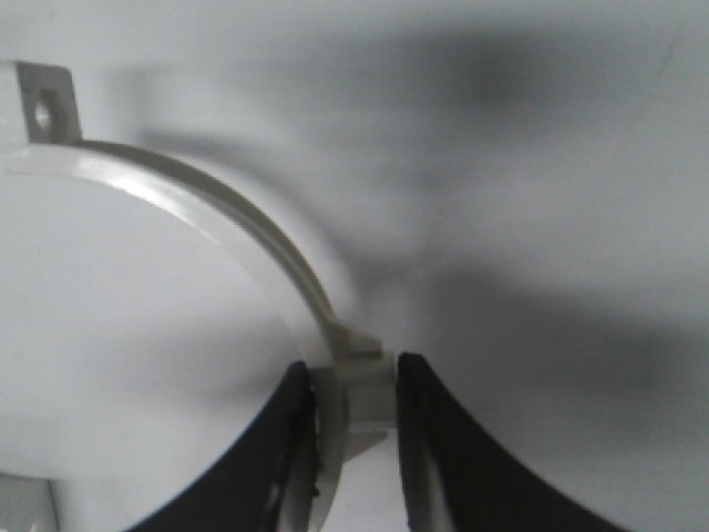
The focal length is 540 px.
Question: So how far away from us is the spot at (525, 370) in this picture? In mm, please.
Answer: 161

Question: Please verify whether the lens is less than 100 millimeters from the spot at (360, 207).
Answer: nope

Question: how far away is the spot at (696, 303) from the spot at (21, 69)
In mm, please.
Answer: 173

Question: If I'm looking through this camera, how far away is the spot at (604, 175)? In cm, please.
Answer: 14.8

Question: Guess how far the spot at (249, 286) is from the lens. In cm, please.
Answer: 15.6

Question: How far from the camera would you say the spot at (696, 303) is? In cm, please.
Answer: 15.6

